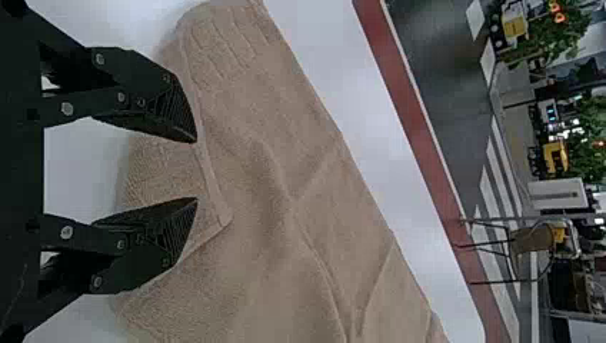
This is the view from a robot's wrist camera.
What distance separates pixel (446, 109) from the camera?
about 3.662 m
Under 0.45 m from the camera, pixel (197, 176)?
yes
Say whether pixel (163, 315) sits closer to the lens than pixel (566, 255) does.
yes
